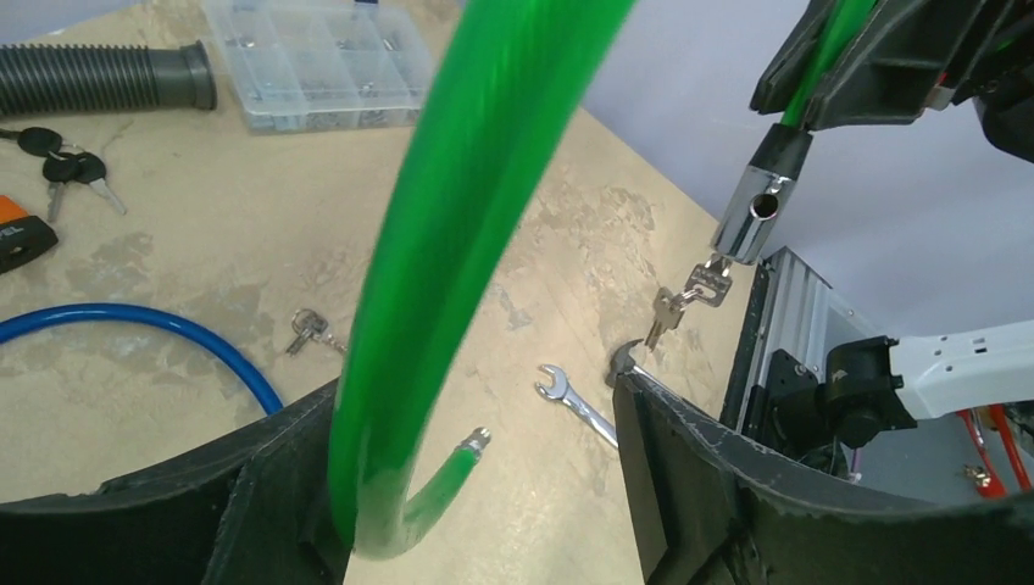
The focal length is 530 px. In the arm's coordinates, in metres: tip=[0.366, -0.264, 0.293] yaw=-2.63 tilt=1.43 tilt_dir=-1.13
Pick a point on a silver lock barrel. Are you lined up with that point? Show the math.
Silver lock barrel: pixel (759, 213)
Spot straight below the gripper: (343, 528)
Offset right in the image ~ 0.110 m
Offset up in the image ~ 0.091 m
Image right, in the arm's axes = (cos(yaw), sin(yaw)) = (cos(-2.63), sin(-2.63)) = (-0.872, -0.490)
Image up, in the arm's axes = (-sin(yaw), cos(yaw)) = (0.490, -0.872)
Move = offset right * image right + offset up * image up = 0.110 * (-0.872, -0.490) + 0.091 * (0.490, -0.872) = (-0.051, -0.133) m
Goal = tip + move = (0.366, -0.264) + (-0.051, -0.133) = (0.315, -0.397) m
Length of the move = sqrt((-0.051)**2 + (-0.133)**2) = 0.142 m
Lined up (within 0.02 m)? 0.142 >= 0.02, so no
